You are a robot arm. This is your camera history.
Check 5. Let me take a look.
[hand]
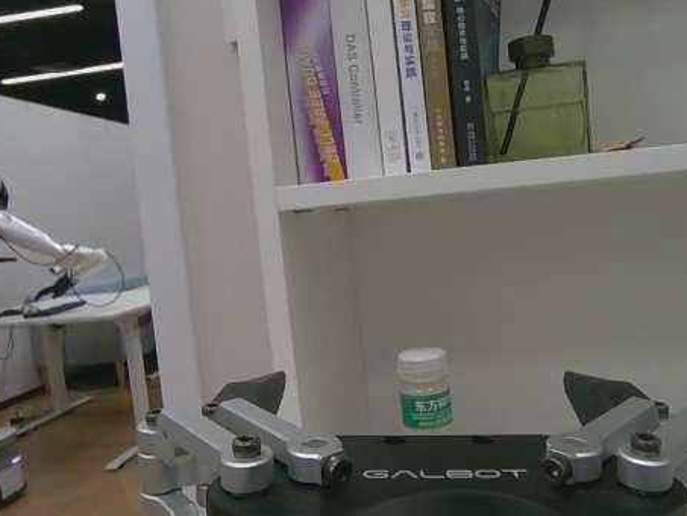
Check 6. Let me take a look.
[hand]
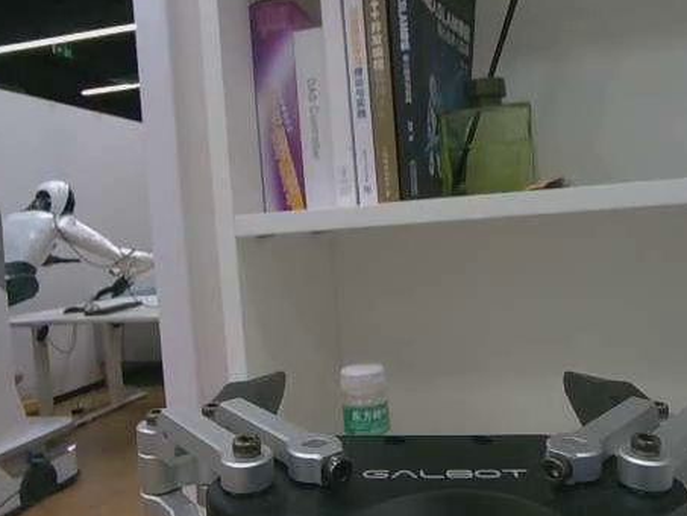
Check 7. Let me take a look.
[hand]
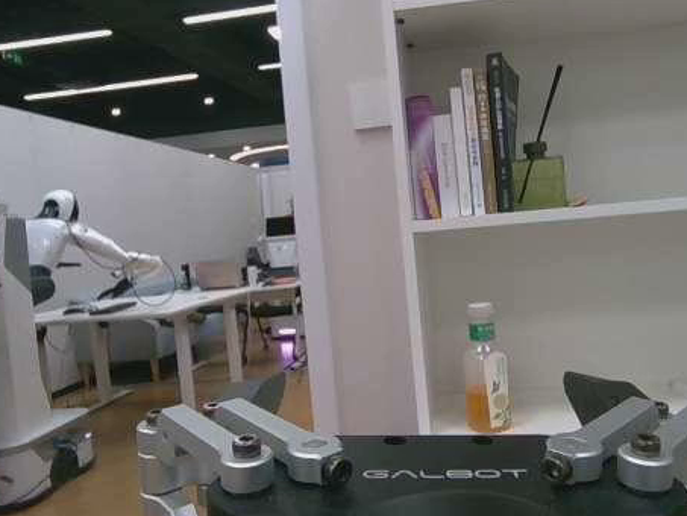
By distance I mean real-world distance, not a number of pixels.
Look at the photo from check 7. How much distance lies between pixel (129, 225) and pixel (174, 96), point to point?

Just about 2.176 m.

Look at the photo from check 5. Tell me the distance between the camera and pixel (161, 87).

Depth: 0.730 m.

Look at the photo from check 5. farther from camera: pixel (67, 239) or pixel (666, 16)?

Pixel (67, 239) is the more distant one.

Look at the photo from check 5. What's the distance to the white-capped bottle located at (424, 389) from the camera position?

Somewhere near 0.465 m.

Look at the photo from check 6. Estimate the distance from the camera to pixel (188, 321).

I'd say 0.826 m.

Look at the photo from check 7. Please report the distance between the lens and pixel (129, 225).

That's 5.467 m.

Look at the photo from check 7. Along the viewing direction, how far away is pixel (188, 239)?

Roughly 6.291 m from the viewpoint.

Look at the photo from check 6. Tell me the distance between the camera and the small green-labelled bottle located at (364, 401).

I'd estimate 0.517 m.

